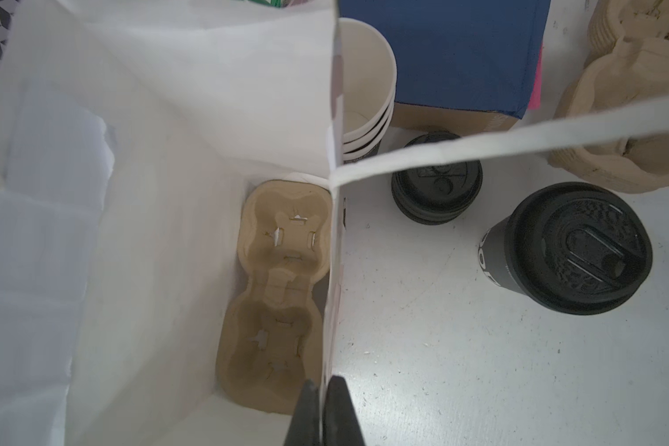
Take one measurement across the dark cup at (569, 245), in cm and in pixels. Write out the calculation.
Physical span ≈ 8.9 cm
Opposite edges: (543, 305), (596, 186)
Apparent span = √((596 − 543)² + (305 − 186)²) = 130 px
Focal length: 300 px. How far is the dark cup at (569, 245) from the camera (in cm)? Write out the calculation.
Depth = focal length × physical span ÷ apparent span = 300 × 8.9 ÷ 130 = 20.5 cm
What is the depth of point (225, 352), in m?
0.29
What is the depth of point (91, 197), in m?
0.14
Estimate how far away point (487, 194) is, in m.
0.33
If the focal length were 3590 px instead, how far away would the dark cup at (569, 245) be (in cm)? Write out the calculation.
Depth = focal length × physical span ÷ apparent span = 3590 × 8.9 ÷ 130 = 245.8 cm
